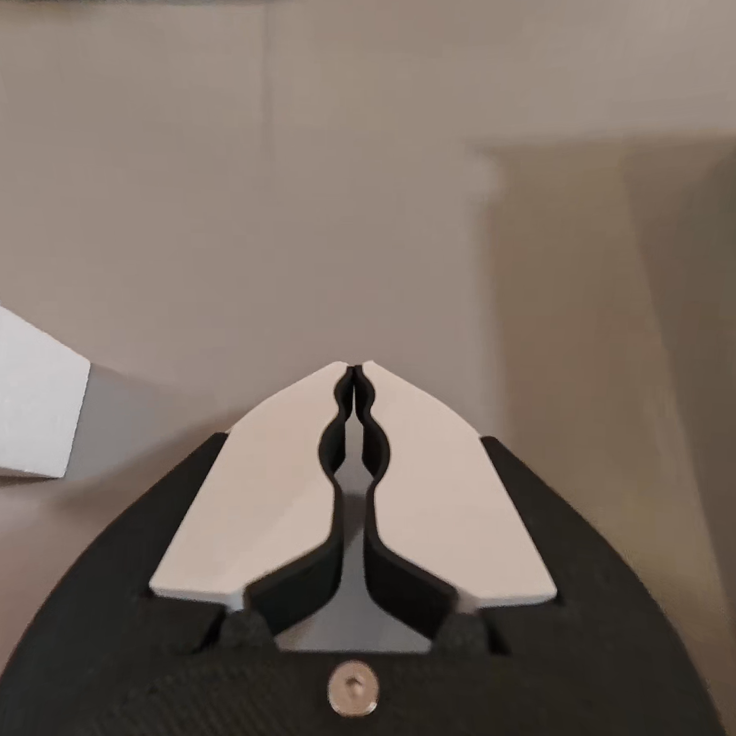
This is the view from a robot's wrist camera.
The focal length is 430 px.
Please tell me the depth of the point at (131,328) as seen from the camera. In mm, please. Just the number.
184
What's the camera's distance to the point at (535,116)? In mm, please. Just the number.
227
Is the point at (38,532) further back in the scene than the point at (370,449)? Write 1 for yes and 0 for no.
1
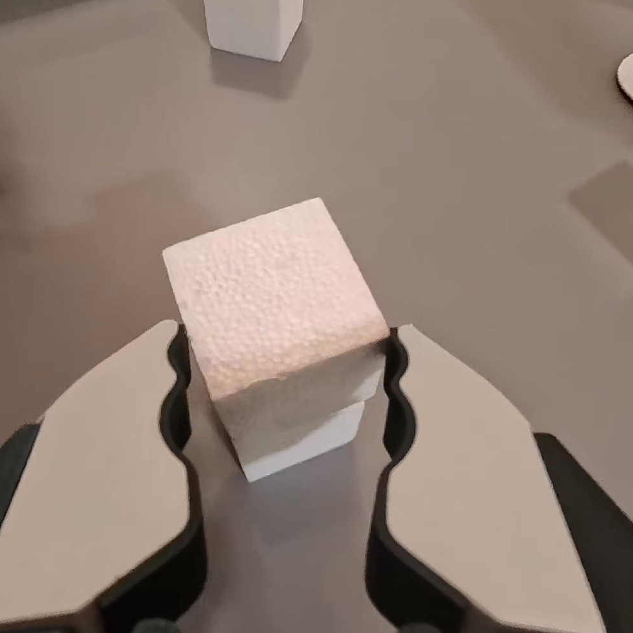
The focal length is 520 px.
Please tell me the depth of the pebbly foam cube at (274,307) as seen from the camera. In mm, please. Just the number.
134
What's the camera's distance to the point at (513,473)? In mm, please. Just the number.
84
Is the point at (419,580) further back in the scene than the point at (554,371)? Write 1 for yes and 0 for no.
0
